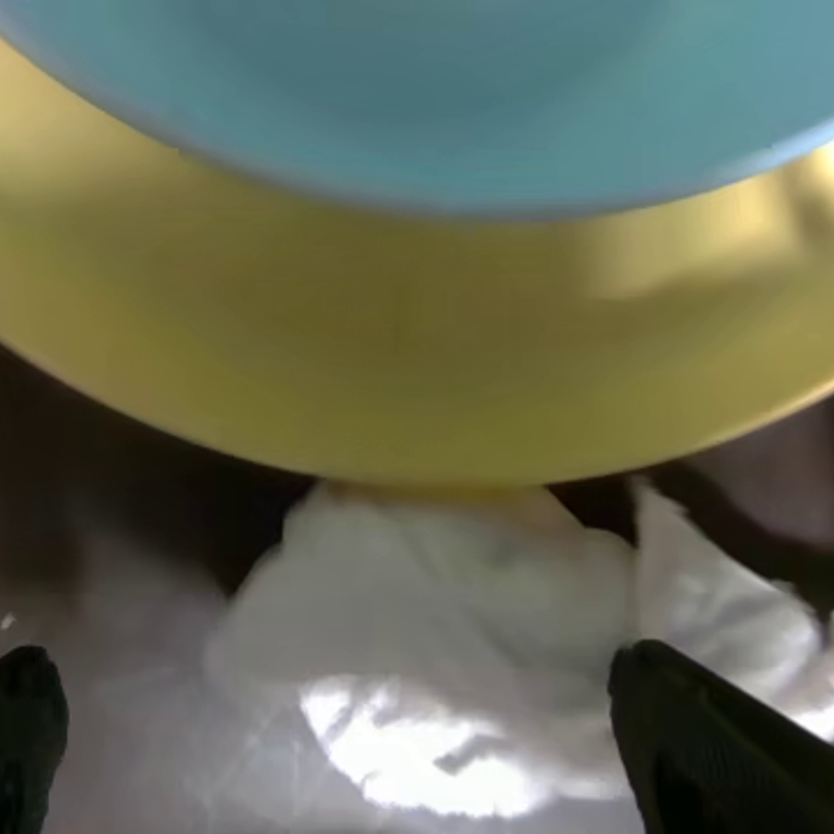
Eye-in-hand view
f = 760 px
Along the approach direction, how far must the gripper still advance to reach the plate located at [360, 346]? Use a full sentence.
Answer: The axial distance from the jaws to the plate located at [360, 346] is 2.9 cm.
